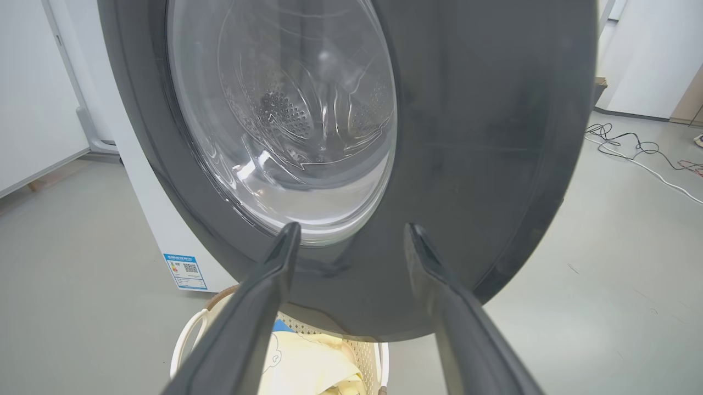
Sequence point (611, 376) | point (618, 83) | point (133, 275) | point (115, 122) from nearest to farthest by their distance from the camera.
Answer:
point (115, 122) < point (611, 376) < point (133, 275) < point (618, 83)

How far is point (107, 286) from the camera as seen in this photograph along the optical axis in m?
0.609

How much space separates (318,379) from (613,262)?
0.942m

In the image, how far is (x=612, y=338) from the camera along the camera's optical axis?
0.577 metres

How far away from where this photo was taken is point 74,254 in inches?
26.80

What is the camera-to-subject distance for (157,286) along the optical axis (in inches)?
24.37

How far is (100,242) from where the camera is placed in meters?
0.725

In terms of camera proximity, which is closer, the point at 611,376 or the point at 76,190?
the point at 611,376

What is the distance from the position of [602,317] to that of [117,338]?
3.526 feet

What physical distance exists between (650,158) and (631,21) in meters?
1.544

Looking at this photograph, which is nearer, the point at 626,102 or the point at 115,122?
the point at 115,122

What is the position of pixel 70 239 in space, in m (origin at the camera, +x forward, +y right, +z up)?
(0.726, -0.787, -0.135)

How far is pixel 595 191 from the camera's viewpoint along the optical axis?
1165 millimetres

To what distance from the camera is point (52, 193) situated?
0.908 m

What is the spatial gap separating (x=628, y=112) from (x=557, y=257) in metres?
2.827

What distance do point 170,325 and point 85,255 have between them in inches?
14.41

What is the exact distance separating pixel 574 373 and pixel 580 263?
0.389 metres

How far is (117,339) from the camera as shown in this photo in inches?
20.09

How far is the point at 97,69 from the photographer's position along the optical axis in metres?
0.334

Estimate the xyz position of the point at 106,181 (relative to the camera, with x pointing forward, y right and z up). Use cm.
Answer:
(98.5, -91.2, 3.6)

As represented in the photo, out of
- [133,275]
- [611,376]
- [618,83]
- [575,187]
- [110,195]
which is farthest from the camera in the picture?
[618,83]

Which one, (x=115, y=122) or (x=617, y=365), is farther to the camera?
(x=617, y=365)

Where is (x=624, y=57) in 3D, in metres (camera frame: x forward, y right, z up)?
(2.313, 2.500, 1.228)
